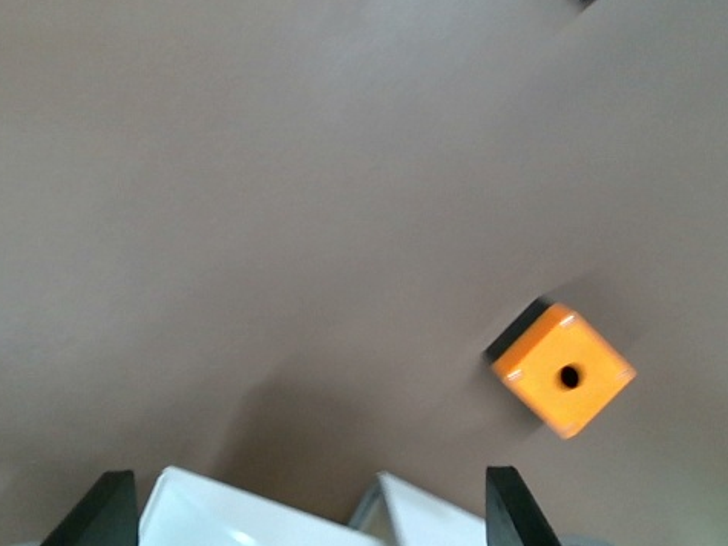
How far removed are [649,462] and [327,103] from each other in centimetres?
44.0

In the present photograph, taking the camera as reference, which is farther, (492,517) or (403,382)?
(403,382)

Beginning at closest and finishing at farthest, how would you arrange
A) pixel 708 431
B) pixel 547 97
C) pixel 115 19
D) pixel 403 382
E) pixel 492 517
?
pixel 492 517
pixel 115 19
pixel 547 97
pixel 403 382
pixel 708 431

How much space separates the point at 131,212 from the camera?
1.564 ft

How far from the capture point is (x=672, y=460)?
22.14 inches

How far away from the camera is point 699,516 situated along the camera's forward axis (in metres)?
0.577

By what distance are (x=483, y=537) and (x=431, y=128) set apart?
352mm

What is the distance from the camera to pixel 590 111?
1.622 feet

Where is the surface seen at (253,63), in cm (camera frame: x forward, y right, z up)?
(46.4, -8.7, 16.6)

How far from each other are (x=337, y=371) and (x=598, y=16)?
0.366 m

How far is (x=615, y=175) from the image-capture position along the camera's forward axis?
19.93 inches

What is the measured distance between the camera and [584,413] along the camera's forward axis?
47.5cm

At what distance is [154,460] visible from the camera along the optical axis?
20.34 inches

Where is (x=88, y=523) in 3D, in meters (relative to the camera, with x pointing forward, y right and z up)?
(0.122, -0.057, -0.052)

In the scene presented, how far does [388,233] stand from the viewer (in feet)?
1.636

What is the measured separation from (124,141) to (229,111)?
8.7 centimetres

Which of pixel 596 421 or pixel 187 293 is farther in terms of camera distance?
pixel 596 421

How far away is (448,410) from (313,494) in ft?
0.470

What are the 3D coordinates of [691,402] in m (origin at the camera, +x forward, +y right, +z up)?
(0.553, 0.303, -0.119)

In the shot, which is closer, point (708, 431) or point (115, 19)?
point (115, 19)

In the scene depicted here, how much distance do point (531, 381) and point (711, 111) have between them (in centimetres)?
27.8

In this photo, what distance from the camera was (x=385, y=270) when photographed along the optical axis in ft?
1.655

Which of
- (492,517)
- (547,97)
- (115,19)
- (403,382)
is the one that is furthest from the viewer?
(403,382)
